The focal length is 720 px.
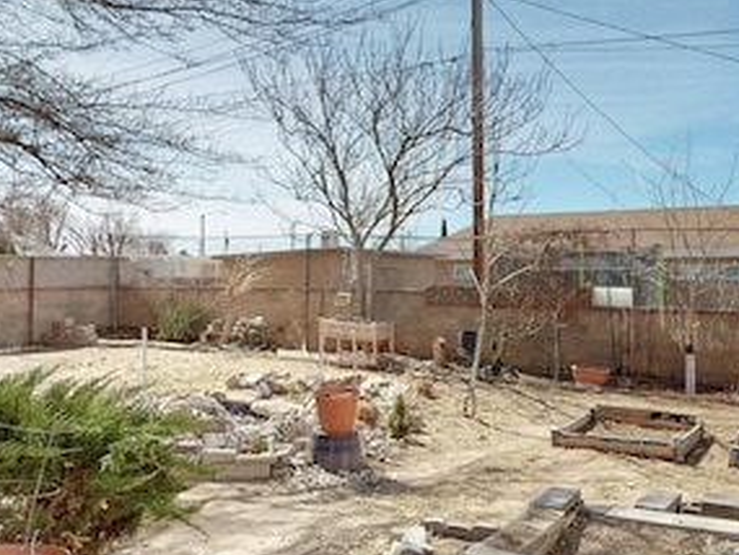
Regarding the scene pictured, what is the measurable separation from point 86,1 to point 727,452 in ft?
21.8

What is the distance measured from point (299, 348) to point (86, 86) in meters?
8.87

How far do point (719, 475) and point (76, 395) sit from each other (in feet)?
17.3

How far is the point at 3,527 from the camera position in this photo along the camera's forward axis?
291 centimetres

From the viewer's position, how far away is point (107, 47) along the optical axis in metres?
4.98

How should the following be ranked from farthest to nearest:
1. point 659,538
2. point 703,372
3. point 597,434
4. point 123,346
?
point 123,346, point 703,372, point 597,434, point 659,538

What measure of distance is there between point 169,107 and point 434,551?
3.54 m

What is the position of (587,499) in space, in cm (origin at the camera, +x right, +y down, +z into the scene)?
(158, 161, 532)

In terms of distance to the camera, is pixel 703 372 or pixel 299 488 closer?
pixel 299 488

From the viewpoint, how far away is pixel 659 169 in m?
11.5

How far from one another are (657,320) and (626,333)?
473 mm

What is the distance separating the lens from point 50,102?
4928mm

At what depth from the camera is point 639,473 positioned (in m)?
6.09

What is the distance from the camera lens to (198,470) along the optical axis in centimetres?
329

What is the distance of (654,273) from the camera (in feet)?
33.8

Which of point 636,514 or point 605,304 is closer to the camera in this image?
point 636,514

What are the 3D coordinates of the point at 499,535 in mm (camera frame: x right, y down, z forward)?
(670, 1341, 3794)

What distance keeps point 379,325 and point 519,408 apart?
3166mm

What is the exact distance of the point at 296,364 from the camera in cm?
1128

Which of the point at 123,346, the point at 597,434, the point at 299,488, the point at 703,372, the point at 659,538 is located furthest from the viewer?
the point at 123,346

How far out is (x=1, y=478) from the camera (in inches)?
107

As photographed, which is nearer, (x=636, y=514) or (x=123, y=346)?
(x=636, y=514)

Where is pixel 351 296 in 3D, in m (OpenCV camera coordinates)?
(-0.34, 0.34, 12.90)
